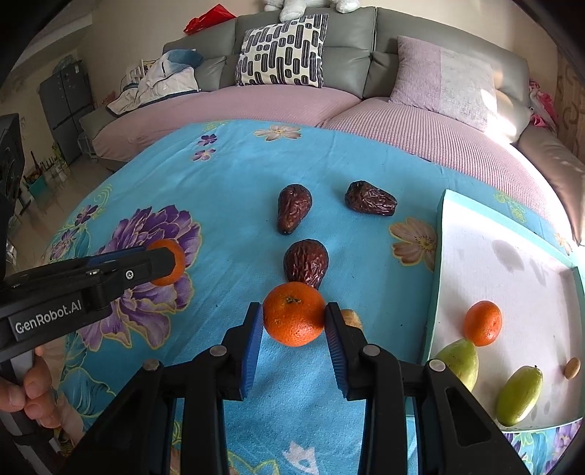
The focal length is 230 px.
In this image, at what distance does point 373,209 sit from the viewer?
216 mm

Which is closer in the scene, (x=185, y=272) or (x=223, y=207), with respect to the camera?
(x=185, y=272)

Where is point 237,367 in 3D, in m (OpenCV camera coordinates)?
(-0.019, 0.041, 0.071)

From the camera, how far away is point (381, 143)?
332mm

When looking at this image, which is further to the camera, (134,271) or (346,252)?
(346,252)

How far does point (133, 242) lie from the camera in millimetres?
212

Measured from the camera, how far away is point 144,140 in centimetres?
68.1

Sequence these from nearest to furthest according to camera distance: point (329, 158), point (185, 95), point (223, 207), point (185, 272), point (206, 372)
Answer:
1. point (206, 372)
2. point (185, 272)
3. point (223, 207)
4. point (329, 158)
5. point (185, 95)

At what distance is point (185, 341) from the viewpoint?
148mm

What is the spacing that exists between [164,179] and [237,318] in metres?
0.261

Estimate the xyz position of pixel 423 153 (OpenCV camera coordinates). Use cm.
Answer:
(24.6, -18.2, 33.6)

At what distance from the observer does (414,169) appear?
28.1 centimetres

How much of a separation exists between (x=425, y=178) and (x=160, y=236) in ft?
1.149

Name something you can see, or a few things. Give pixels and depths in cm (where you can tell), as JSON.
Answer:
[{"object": "dried date", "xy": [306, 262], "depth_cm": 16.3}, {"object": "tray", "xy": [435, 289]}]

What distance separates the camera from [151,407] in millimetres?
45

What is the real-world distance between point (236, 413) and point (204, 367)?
0.270 feet

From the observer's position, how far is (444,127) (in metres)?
0.397

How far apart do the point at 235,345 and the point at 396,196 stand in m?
0.244
